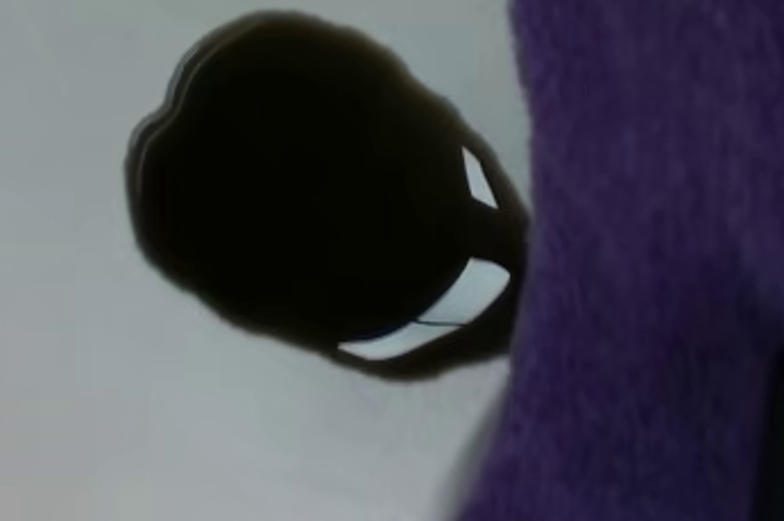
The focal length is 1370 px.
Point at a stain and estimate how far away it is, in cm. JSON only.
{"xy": [300, 200], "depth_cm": 17.6}
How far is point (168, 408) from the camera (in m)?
0.18
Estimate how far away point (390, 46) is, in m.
0.17
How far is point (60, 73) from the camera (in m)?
0.18
